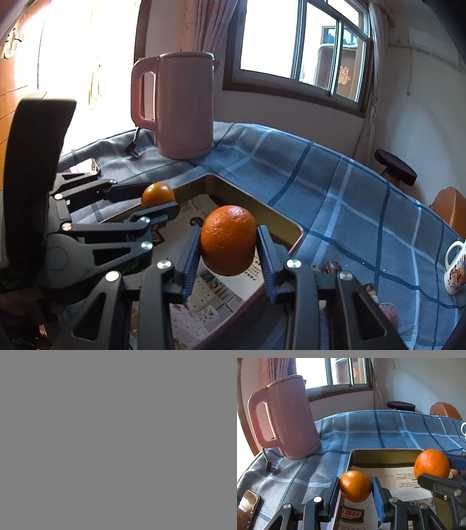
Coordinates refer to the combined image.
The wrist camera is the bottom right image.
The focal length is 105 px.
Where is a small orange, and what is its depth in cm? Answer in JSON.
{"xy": [355, 488], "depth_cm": 10.0}
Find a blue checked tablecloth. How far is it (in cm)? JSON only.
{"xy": [379, 430], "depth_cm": 33.8}
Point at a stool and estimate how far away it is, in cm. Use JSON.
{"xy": [401, 405], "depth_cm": 175.2}
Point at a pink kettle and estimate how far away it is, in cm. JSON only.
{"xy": [288, 417], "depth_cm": 21.6}
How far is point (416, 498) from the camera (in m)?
0.143
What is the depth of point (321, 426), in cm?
38.1
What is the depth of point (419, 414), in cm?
35.9
